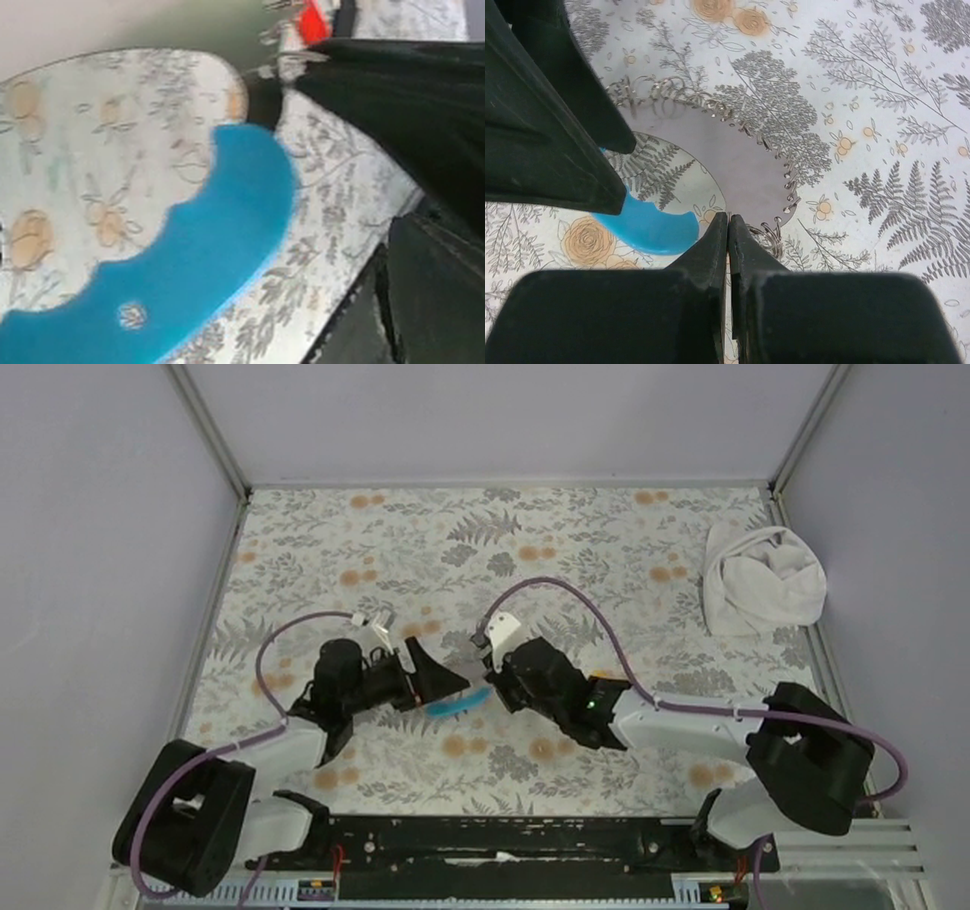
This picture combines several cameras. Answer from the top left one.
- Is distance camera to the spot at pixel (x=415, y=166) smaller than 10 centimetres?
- No
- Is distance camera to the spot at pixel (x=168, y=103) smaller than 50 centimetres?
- Yes
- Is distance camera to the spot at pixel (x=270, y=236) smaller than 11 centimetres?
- No
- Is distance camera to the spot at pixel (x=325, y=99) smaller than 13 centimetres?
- No
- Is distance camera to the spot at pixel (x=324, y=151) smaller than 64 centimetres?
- Yes
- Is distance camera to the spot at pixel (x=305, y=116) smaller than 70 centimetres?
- Yes
